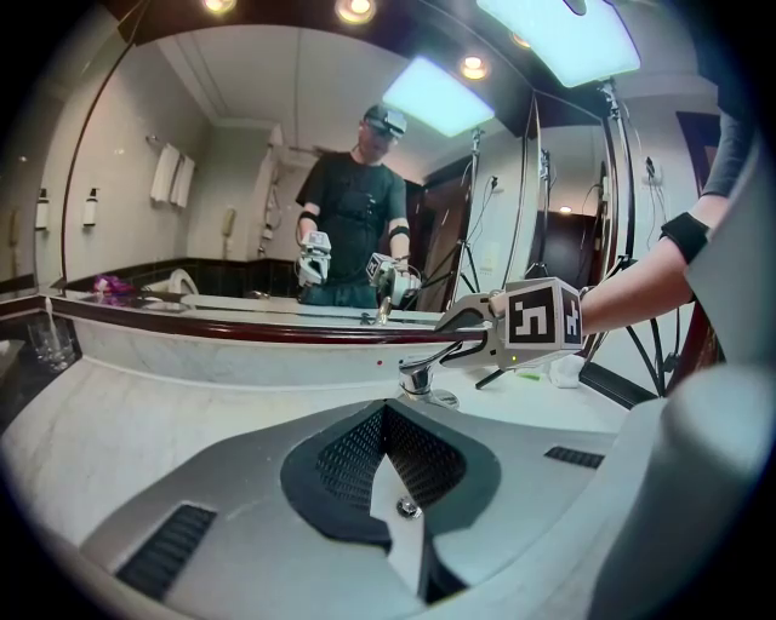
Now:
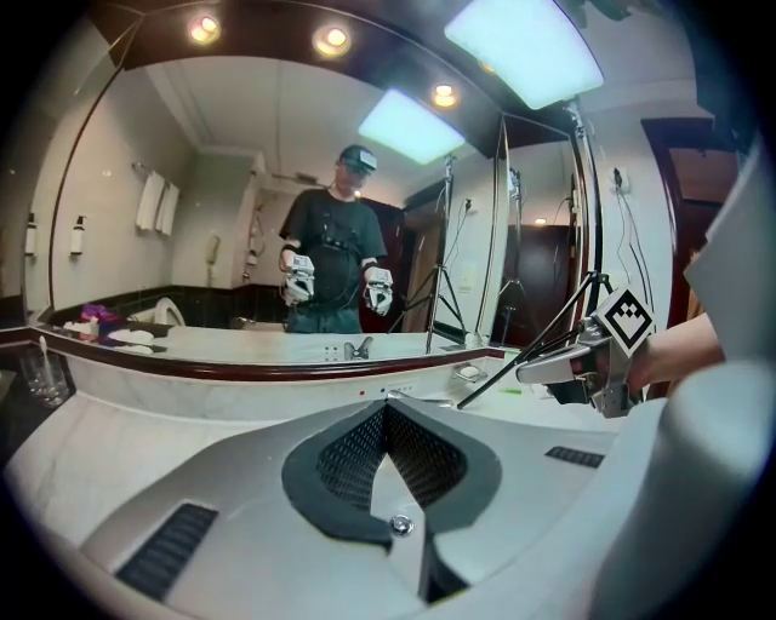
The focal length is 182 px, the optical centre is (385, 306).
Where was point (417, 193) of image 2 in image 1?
[440, 169]
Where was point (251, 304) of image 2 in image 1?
[266, 280]
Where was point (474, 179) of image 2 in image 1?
[502, 157]
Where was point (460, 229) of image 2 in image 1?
[485, 207]
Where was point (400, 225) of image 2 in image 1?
[420, 203]
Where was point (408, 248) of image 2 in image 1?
[425, 230]
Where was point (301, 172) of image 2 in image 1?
[319, 145]
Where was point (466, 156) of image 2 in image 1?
[494, 133]
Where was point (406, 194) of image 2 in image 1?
[428, 170]
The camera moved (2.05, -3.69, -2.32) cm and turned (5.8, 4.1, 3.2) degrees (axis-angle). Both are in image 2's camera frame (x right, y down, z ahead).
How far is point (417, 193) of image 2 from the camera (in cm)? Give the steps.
Same point in image 1: (440, 169)
Lens distortion: too large to triangulate
Estimated depth ≈ 188.6 cm
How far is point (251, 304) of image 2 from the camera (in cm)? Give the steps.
Same point in image 1: (266, 280)
Lens distortion: too large to triangulate
Estimated depth ≈ 183.7 cm
